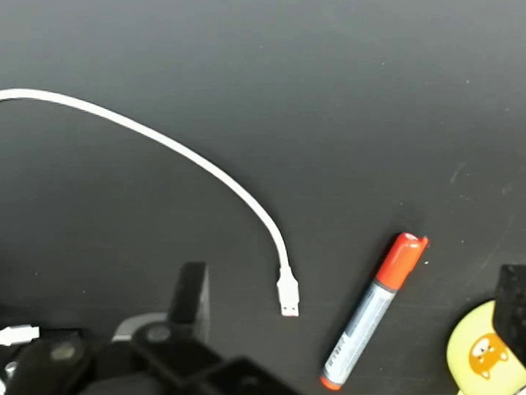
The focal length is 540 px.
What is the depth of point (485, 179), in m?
0.357
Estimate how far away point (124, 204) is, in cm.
34.1
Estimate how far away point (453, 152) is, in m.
0.346
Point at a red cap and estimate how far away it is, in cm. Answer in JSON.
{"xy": [409, 247], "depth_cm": 35.7}
